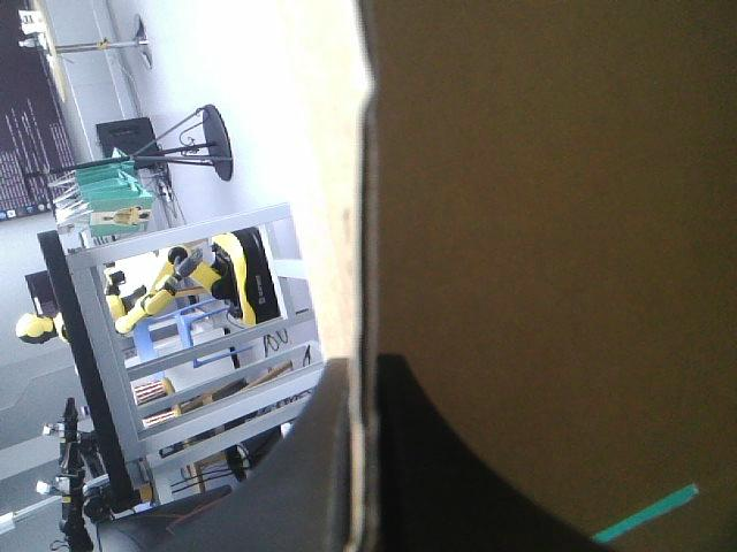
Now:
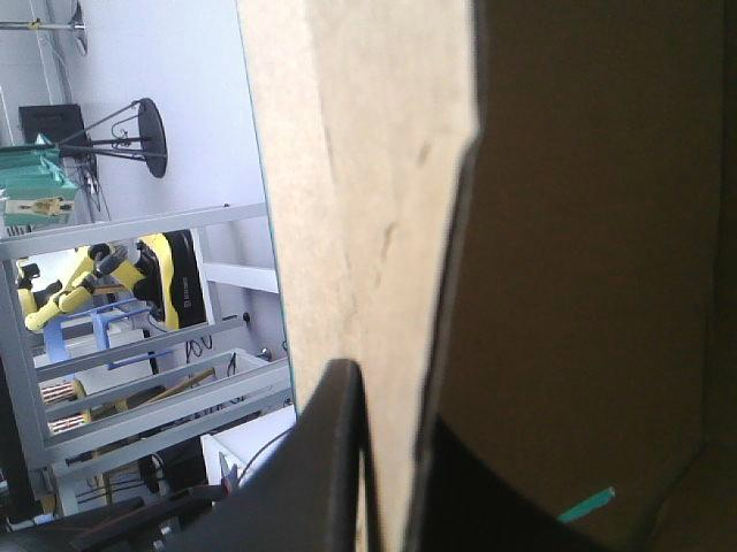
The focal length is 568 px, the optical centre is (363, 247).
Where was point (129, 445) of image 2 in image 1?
[216, 436]
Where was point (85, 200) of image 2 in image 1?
[162, 208]
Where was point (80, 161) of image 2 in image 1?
[154, 171]
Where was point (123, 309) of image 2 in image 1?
[204, 310]
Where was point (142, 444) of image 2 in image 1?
[227, 434]
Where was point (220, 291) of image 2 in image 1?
[291, 286]
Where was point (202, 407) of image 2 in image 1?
[281, 397]
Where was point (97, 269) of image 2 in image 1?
[176, 272]
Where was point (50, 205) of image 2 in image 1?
[130, 214]
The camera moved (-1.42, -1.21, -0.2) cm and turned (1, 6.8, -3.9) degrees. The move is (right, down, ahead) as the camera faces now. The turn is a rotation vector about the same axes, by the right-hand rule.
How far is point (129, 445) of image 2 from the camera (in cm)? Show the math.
Same point in image 1: (216, 436)
Lens distortion: small
Without the rotation = (216, 436) rotated by (-1, -6.8, 3.9) degrees = (127, 442)
Parallax in y = 442 - 445 = -3 px, too small to triangulate
Depth ~ 193.3 cm
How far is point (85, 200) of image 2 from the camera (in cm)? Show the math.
Same point in image 1: (162, 208)
Lens distortion: small
Without the rotation = (162, 208) rotated by (-1, -6.8, 3.9) degrees = (86, 200)
Parallax in x = 86 - 85 = 1 px, too small to triangulate
Depth ~ 450.7 cm
